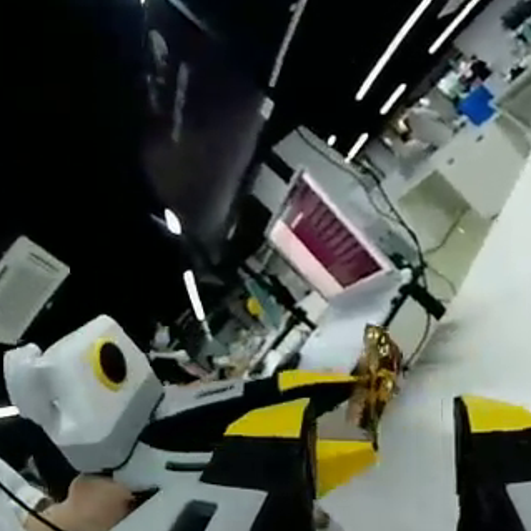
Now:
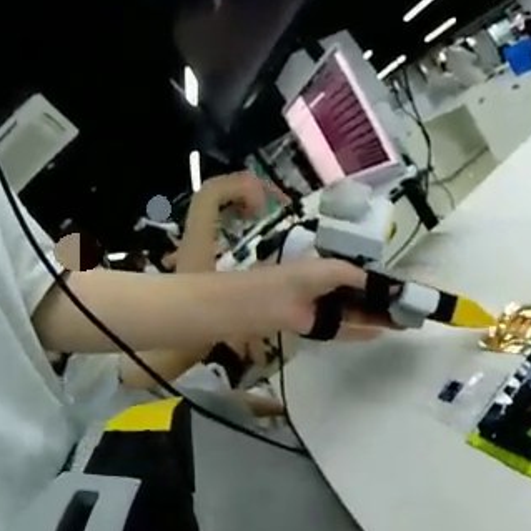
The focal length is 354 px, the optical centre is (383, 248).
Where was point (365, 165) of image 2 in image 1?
[359, 276]
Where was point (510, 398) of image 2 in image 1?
out of view
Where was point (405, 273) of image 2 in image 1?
[430, 371]
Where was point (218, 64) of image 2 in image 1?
[193, 198]
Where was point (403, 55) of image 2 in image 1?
[365, 133]
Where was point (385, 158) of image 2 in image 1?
[377, 268]
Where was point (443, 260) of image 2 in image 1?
[462, 353]
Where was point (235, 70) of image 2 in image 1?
[210, 201]
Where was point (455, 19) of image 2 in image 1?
[404, 84]
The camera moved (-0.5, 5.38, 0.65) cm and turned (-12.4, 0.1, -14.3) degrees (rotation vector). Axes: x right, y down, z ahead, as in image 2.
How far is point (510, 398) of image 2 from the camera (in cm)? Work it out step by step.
In image 1: out of view, so can't triangulate
Depth ≈ 25.2 cm
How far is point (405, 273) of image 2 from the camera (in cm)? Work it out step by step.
In image 1: (430, 371)
Lens distortion: too large to triangulate
Depth ≈ 59.1 cm
